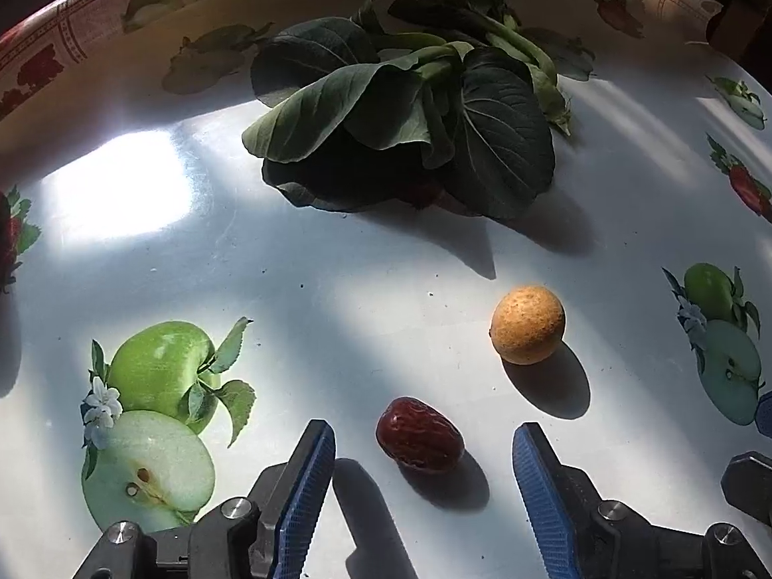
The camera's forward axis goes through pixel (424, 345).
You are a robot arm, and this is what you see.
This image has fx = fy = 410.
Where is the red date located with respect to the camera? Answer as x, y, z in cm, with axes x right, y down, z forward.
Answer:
[-0.2, 2.9, 11.9]
